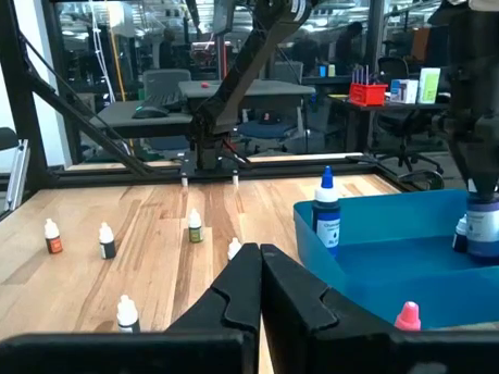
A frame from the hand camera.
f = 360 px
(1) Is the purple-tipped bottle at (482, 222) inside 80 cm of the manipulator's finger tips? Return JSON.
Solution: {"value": true}
